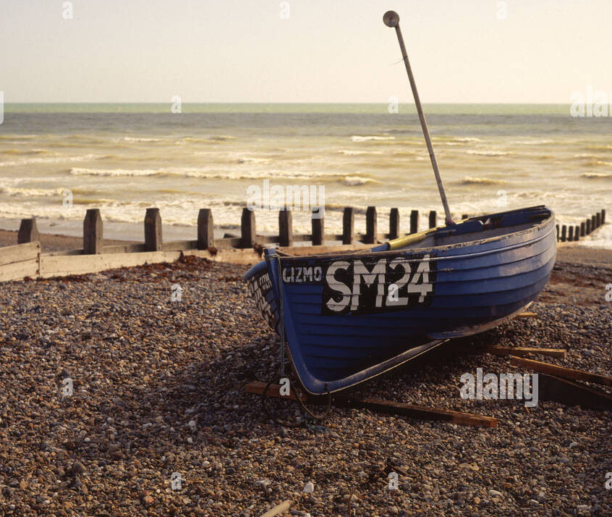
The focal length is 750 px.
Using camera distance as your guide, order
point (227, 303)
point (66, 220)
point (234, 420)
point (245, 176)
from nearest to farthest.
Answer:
point (234, 420)
point (227, 303)
point (66, 220)
point (245, 176)

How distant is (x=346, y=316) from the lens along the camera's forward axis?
24.4 ft

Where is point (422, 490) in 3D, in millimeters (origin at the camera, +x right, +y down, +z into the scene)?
(904, 1807, 5969)

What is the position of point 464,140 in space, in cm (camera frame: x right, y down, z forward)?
(1466, -1093, 7004)

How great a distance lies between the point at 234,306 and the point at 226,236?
486cm

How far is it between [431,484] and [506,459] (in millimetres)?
880

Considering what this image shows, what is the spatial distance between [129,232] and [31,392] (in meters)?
15.5

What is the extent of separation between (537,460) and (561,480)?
0.35m

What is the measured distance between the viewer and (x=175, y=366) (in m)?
8.20

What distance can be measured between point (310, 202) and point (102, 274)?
21.8 m

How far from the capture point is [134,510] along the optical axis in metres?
5.51

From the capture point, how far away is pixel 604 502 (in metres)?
5.89

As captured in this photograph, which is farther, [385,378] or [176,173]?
[176,173]

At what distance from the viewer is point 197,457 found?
20.8 ft

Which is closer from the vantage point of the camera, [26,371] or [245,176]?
[26,371]

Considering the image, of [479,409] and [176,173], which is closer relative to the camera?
[479,409]

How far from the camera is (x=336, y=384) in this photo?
7.49 m

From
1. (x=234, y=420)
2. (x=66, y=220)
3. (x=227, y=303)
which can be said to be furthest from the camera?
(x=66, y=220)

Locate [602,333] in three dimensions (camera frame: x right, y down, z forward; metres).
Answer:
(3.73, 0.94, 9.63)

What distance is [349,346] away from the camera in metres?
7.55

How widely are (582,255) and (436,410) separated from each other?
14080 mm

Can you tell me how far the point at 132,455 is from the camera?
20.7 feet

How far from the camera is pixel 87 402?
7191mm
